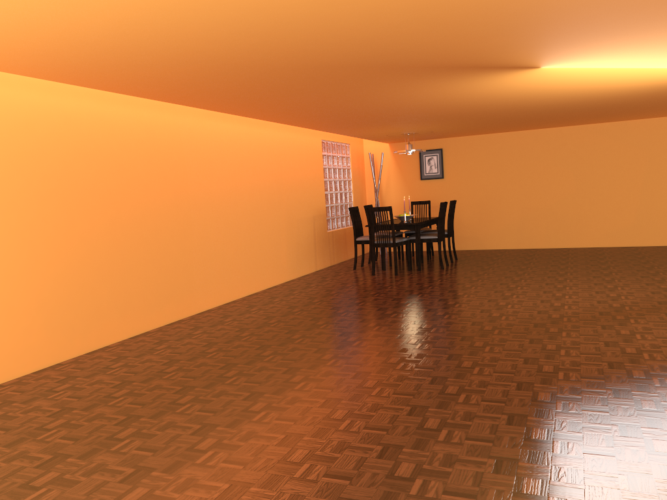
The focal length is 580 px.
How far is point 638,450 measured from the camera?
2.07 m

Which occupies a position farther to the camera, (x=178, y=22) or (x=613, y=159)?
(x=613, y=159)

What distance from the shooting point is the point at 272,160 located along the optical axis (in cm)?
648

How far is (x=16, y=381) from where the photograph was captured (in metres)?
3.42

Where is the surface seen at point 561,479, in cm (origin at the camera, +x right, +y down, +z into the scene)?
(75, 76, 190)

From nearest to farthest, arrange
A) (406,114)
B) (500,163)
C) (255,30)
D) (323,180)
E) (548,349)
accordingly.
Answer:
(255,30) < (548,349) < (406,114) < (323,180) < (500,163)

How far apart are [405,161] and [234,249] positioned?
4.17m

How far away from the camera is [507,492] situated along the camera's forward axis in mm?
1844

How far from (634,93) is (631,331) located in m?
2.65

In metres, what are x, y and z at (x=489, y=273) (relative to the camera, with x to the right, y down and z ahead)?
(1.72, 0.26, 6.35)

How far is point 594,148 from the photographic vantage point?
799 centimetres

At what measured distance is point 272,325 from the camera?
4481 mm

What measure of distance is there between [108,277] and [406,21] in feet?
9.24

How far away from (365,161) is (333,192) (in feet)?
4.54

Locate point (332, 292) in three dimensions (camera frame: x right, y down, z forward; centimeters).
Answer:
(-1, 43, 579)

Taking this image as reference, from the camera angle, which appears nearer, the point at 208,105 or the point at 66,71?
the point at 66,71

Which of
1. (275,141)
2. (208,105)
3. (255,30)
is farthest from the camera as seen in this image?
(275,141)

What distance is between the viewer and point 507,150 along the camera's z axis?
8.44m

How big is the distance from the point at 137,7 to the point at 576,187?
7289mm

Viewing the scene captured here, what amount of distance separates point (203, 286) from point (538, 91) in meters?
3.33

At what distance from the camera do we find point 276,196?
655 cm

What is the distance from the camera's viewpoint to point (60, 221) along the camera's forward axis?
12.5 feet

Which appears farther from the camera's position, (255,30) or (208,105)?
(208,105)
